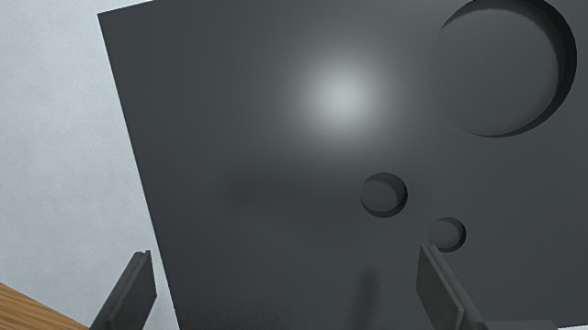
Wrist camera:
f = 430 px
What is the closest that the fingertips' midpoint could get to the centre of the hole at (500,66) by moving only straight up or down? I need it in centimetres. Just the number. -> 8.8
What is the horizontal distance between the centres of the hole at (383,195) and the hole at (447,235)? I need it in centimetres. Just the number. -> 2.7
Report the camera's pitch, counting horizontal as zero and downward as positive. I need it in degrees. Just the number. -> 78
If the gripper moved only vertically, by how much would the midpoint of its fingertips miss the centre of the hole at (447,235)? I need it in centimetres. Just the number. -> 5.3
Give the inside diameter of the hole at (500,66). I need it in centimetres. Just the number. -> 4.8
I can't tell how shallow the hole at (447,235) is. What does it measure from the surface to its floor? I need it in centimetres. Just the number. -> 0.4
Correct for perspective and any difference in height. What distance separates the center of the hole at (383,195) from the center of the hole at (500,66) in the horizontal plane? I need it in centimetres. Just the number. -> 5.8
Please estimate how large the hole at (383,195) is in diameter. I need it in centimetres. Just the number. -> 1.7
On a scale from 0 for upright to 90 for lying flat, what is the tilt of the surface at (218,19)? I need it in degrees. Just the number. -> 90
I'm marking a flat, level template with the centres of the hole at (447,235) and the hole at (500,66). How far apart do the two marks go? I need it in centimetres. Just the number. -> 6.1
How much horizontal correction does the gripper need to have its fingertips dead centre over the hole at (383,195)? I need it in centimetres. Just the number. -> 3.2
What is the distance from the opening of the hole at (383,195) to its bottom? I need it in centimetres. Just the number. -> 0.8
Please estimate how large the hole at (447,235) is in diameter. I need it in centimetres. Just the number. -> 1.4
